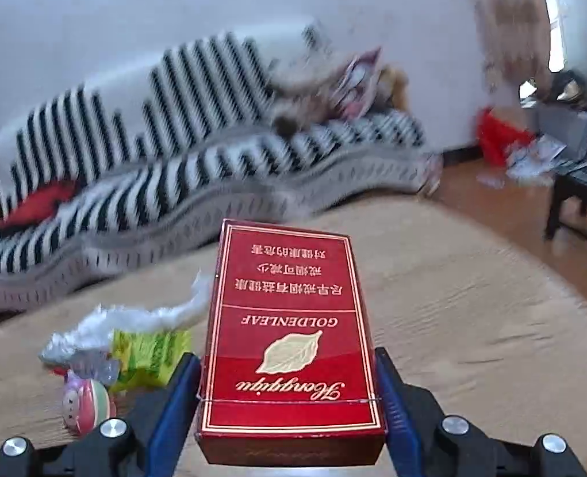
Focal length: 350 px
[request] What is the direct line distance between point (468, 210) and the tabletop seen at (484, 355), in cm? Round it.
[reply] 133 cm.
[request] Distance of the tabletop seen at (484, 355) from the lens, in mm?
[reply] 264 mm.
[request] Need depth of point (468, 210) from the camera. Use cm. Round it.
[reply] 143 cm.
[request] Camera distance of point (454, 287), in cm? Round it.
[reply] 35 cm.
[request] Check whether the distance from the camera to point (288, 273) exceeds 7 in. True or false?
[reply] False.
